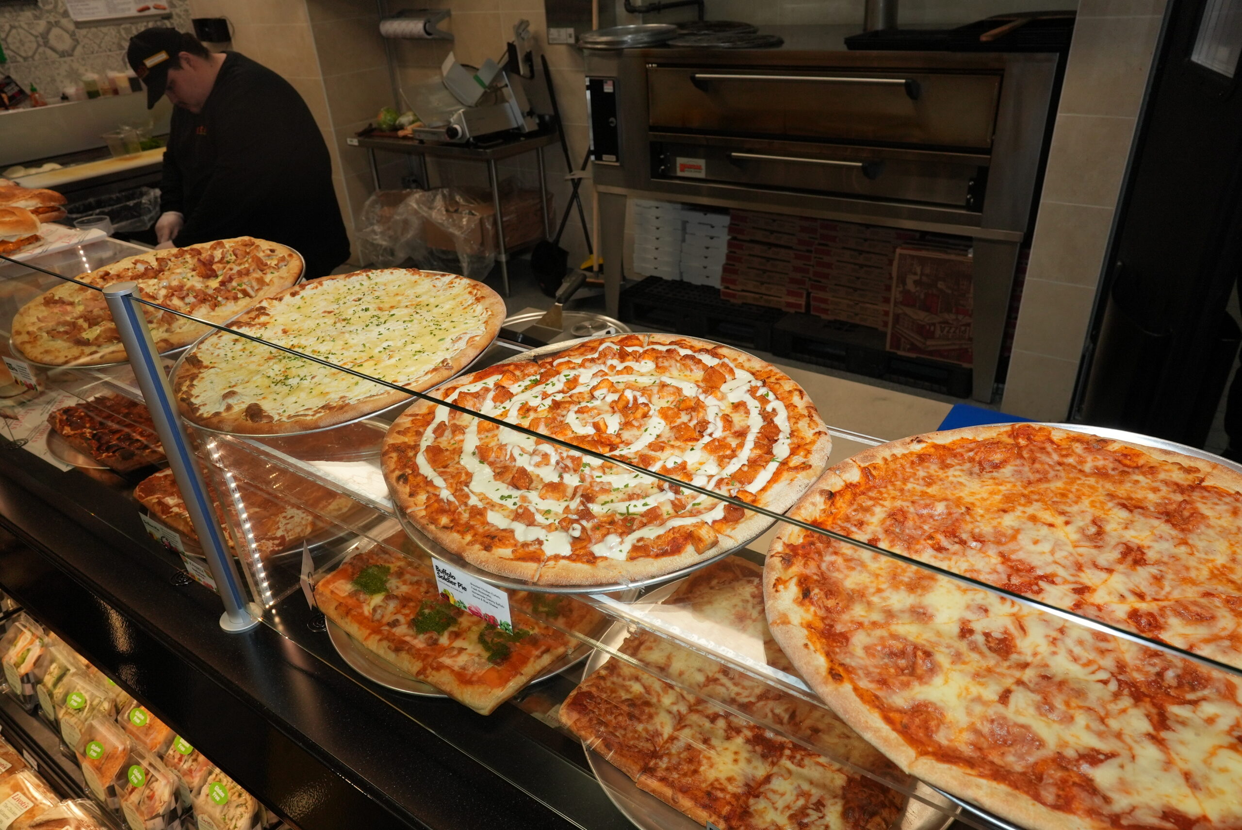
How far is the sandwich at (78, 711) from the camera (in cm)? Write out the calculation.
Edge pixels: (63, 738), (113, 695)
True span ~ 11.2 cm
Span in pixels = sqrt((113 - 63)**2 + (738 - 695)**2) = 66 px
Focal length ~ 830 px
Depth = focal length * true span / span in pixels = 830 * 11.2 / 66 = 140.8 cm
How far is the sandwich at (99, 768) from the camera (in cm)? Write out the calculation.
Edge pixels: (111, 719), (96, 797)
True span ~ 12.8 cm
Span in pixels = sqrt((111 - 96)**2 + (797 - 719)**2) = 79 px
Depth = focal length * true span / span in pixels = 830 * 12.8 / 79 = 134.5 cm
